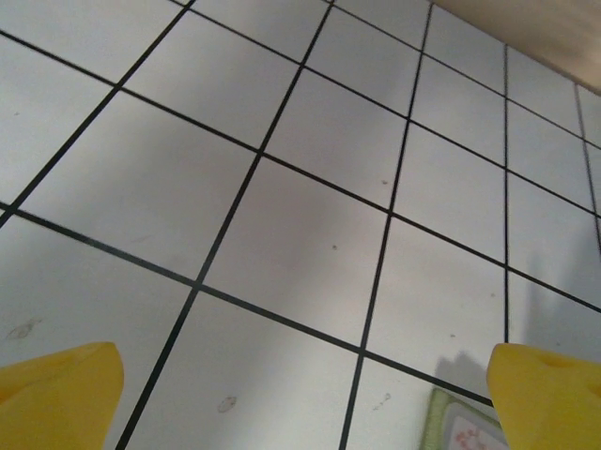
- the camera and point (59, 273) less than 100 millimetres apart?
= No.
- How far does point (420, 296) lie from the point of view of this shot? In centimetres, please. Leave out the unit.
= 24
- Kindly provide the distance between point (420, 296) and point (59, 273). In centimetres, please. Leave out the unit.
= 21
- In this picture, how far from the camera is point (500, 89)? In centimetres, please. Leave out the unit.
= 38
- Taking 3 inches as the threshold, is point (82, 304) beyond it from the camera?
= Yes.
